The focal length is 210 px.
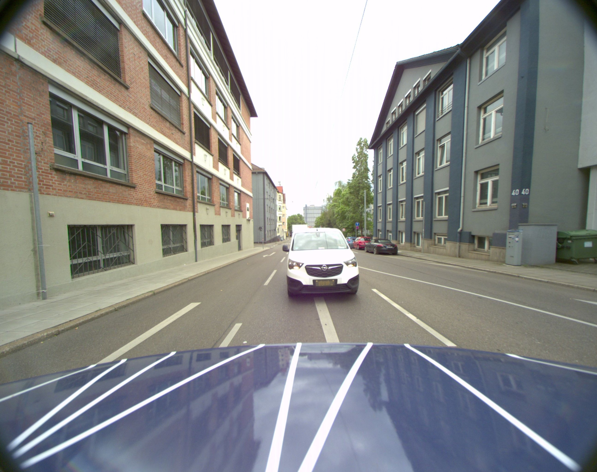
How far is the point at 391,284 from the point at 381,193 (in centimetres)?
2231

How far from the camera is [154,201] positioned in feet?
30.9

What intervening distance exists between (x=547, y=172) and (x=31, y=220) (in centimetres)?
1871

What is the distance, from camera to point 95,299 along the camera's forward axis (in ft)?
18.7

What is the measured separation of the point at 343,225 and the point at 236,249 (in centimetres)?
3189

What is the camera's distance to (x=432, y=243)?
16535mm

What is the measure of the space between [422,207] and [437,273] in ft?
35.6

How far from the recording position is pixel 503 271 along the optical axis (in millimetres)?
9255

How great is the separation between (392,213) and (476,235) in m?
12.1

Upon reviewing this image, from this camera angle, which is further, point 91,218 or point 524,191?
point 524,191

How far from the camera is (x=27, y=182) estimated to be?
4.94 m

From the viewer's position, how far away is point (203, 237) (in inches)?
563

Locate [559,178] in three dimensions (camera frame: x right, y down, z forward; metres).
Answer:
(12.16, -2.78, 9.82)

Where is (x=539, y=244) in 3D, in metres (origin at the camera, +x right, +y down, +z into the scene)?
(10.68, 0.26, 9.33)

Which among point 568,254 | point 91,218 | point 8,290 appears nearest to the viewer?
point 8,290

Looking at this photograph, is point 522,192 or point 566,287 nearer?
point 566,287

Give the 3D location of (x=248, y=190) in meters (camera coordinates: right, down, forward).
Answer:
(-6.49, -6.11, 26.72)

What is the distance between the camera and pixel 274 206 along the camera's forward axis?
53.6 m

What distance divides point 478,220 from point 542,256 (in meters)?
3.53

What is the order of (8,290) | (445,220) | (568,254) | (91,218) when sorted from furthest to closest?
(445,220)
(568,254)
(91,218)
(8,290)

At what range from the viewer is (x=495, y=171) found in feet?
38.1

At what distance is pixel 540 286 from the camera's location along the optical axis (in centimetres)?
705

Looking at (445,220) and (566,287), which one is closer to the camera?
(566,287)
